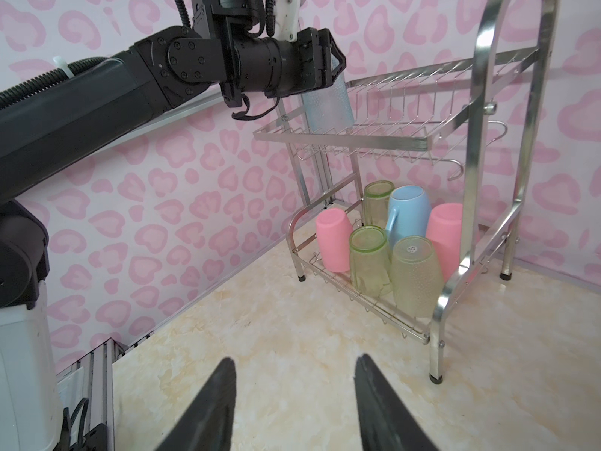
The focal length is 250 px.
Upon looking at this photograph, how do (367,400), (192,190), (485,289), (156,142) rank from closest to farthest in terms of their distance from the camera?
(367,400) → (485,289) → (156,142) → (192,190)

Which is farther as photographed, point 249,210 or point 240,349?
point 249,210

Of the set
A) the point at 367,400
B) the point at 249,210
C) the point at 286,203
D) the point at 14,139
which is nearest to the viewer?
the point at 367,400

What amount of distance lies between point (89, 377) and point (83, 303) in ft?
0.491

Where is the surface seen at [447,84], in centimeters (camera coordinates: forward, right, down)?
(46.0, 26.2, -23.6)

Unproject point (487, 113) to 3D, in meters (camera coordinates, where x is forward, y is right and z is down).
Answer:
(0.219, 0.158, -0.089)

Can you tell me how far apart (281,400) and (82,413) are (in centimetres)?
38.5

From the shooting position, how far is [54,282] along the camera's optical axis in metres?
0.520

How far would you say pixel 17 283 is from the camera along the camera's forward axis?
21.3 centimetres

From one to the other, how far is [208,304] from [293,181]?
42.3 centimetres

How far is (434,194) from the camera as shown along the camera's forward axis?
22.77 inches

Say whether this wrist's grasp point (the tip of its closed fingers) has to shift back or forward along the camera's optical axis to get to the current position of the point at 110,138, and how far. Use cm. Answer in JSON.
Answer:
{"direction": "forward", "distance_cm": 13.5}

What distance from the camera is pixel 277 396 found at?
1.320 ft

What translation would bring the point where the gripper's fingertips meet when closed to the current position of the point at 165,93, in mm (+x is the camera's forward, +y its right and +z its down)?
(148, -129, -172)

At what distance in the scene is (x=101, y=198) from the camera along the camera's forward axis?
531 mm

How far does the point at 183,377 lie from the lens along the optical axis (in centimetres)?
47.5

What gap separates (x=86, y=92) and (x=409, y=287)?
41.7cm

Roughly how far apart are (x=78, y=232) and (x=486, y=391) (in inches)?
30.19

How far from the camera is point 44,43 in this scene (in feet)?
1.388

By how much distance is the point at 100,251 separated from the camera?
1.820ft

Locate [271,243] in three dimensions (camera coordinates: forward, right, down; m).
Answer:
(0.823, -0.098, 0.056)

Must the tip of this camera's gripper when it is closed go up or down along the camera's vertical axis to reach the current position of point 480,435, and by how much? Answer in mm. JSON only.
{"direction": "down", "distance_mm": 184}

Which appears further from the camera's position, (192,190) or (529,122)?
(192,190)

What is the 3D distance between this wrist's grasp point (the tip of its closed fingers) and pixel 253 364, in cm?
41.6

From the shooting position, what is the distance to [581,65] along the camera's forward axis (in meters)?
0.335

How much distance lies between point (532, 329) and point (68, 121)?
0.607 meters

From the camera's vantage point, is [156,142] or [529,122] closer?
[529,122]
